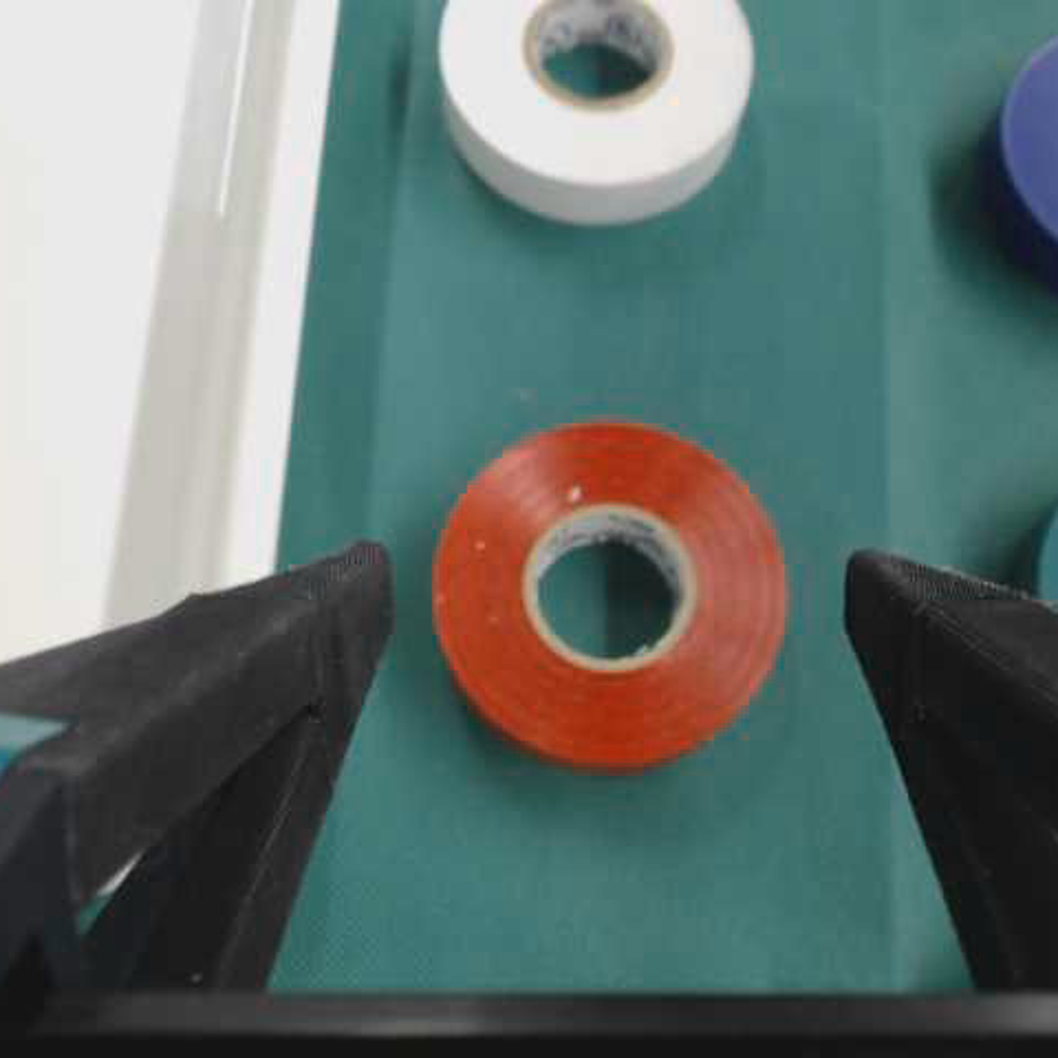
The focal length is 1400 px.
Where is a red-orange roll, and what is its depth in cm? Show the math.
Location: (633, 702)
Opposite edges: (433, 596), (787, 596)
Size in pixels = 787 − 433 = 354 px
True size ≈ 7.5 cm
Distance = focal length × true size ÷ size in pixels = 1400 × 7.5 ÷ 354 = 29.7 cm
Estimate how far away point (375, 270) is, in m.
0.335
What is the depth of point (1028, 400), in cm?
33.8
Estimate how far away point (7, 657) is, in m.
0.295
